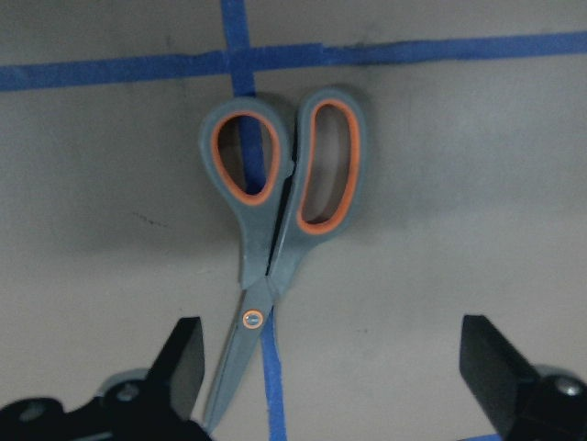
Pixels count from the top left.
[request] Sideways distance, fingertips to the handle seen at (300, 234)?
[reply] In the left-right direction, the handle seen at (300, 234) is displaced from the claw by 1.3 centimetres left.
[request] how far forward along the gripper's axis is the handle seen at (300, 234) relative to the finger tips
[reply] The approach depth from the fingertips to the handle seen at (300, 234) is about 5.5 centimetres.
[request] How much higher or lower than the tool line is the handle seen at (300, 234), as seen by the wrist camera?
[reply] Relative to where the jaws point in the wrist view, the handle seen at (300, 234) is 2.0 centimetres up.
